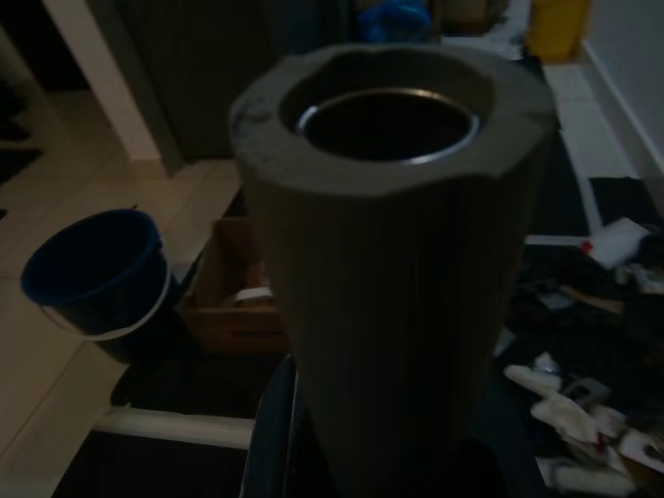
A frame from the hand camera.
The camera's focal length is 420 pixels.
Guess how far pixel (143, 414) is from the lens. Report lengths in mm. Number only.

918

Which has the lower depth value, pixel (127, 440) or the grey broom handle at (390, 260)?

grey broom handle at (390, 260)

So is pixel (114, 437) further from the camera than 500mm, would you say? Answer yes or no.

Yes

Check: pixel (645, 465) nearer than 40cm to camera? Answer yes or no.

No

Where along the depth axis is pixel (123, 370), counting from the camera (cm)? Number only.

101.7

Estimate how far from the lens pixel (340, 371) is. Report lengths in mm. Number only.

62

